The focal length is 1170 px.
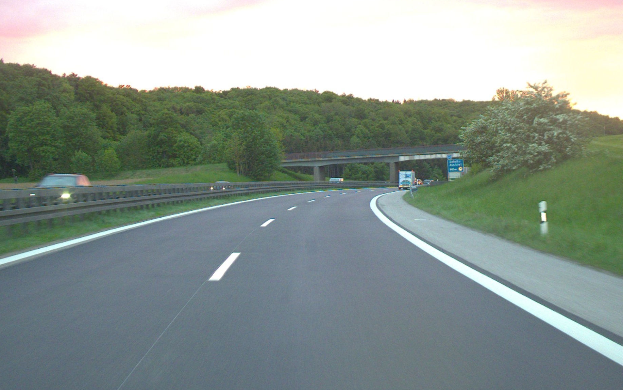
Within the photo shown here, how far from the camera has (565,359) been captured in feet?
31.7

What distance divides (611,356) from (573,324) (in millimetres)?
2083

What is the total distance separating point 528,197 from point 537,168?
51.9ft

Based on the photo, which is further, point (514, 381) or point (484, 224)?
point (484, 224)

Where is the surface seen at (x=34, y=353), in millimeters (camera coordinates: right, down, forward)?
(-2323, 1321, 9789)

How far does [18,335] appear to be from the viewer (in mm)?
11034

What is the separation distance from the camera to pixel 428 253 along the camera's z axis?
22.6 m

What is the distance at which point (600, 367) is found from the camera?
30.5 feet

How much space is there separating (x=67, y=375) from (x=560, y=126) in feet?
163

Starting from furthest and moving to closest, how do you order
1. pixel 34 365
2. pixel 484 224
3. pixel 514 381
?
pixel 484 224 > pixel 34 365 > pixel 514 381

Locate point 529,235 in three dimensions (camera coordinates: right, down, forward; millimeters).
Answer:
(4974, 908, 26571)

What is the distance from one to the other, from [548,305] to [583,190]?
26636 millimetres

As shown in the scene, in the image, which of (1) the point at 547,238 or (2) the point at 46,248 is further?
(1) the point at 547,238

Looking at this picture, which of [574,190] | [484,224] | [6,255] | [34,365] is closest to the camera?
[34,365]

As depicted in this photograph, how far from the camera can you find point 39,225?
28.7 metres

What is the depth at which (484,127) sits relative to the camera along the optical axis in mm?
66619

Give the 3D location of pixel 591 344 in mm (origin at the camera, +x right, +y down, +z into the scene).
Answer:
(2526, 1338, 10505)

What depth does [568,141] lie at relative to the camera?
56696 mm

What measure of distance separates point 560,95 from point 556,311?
45.7 metres

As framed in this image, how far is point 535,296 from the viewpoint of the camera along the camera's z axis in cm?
1450

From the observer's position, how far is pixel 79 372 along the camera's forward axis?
890 centimetres

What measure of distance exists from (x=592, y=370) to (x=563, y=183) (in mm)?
38566

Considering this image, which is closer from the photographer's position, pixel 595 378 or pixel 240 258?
pixel 595 378
